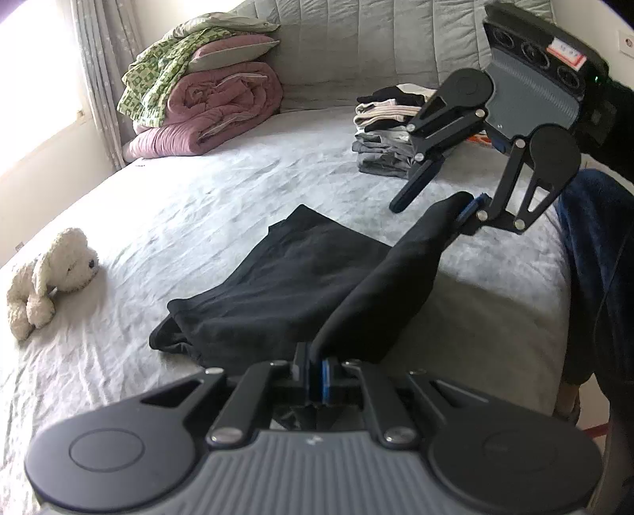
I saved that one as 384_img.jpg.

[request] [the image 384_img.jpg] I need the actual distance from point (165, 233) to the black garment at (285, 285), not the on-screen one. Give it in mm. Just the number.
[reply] 343
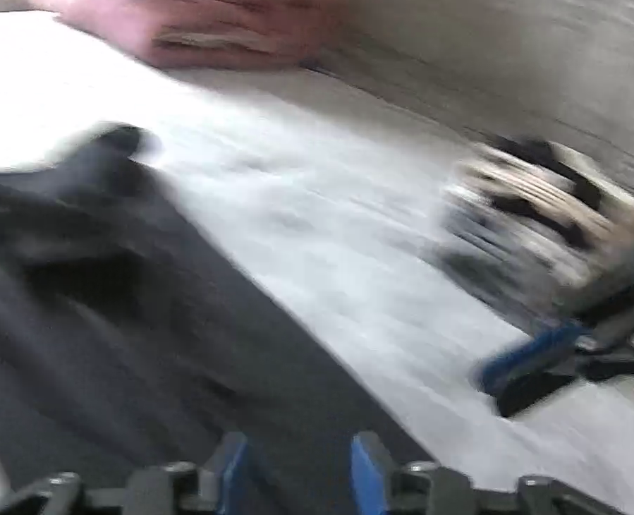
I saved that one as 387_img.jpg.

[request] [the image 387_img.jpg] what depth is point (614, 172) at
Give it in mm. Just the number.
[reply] 833
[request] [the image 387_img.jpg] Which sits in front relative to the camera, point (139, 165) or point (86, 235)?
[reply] point (86, 235)
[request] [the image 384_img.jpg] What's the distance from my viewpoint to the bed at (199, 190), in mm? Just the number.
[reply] 648
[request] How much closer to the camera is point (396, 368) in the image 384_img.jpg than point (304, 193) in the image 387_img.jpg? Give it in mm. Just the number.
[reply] 330
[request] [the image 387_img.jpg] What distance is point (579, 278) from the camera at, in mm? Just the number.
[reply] 459
